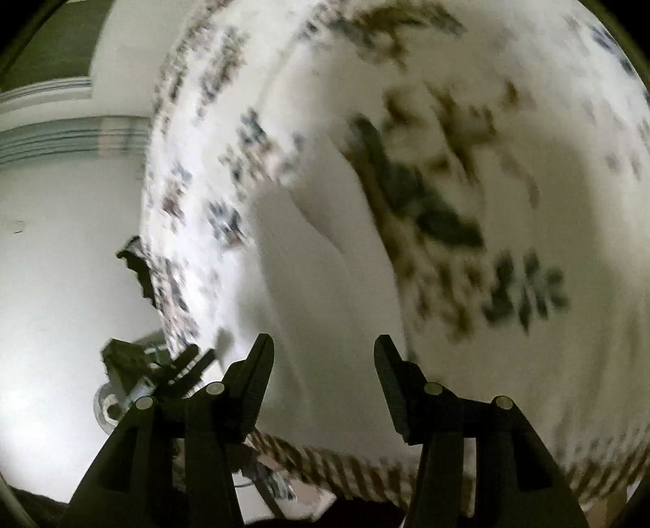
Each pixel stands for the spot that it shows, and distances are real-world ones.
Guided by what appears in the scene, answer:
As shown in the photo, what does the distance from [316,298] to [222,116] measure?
0.363 m

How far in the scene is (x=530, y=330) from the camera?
0.464 feet

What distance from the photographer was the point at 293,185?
10.90 inches

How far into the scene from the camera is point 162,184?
0.614m

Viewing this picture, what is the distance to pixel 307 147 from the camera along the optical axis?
0.841ft

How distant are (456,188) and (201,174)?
44.5 centimetres

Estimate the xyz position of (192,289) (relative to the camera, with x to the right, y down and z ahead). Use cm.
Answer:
(-29.6, 3.2, 51.6)

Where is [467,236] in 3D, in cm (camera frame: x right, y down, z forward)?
(11.2, -3.0, 16.9)

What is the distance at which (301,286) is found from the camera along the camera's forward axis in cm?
28.3

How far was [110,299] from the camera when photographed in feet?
4.637

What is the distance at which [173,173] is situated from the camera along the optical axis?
53.7 centimetres

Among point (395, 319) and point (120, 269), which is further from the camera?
point (120, 269)

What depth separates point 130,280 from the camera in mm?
1567

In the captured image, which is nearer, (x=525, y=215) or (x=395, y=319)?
(x=525, y=215)

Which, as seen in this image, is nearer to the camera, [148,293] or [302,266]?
[302,266]

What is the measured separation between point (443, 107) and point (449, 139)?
0.032 meters

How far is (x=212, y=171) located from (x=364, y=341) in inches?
15.03
